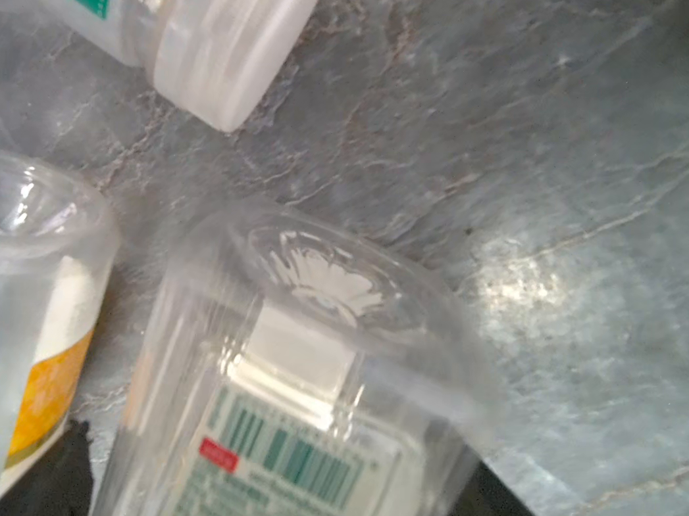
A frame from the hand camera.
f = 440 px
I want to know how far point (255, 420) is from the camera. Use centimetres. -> 6.6 cm.
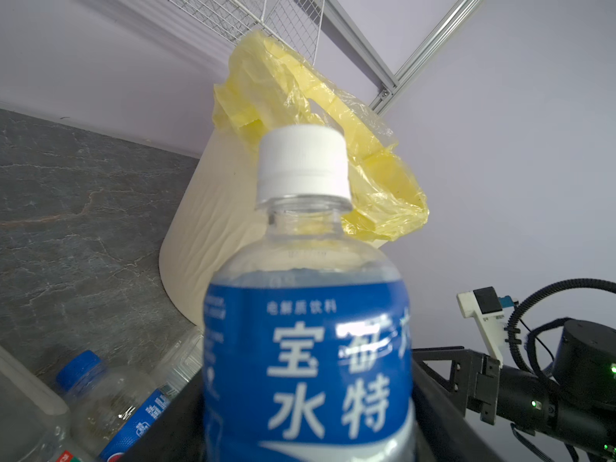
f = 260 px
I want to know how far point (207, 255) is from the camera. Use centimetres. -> 29.3 cm.
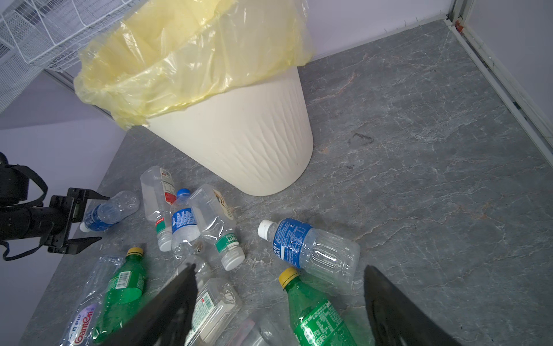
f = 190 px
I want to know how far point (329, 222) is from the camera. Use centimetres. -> 34.7 cm.
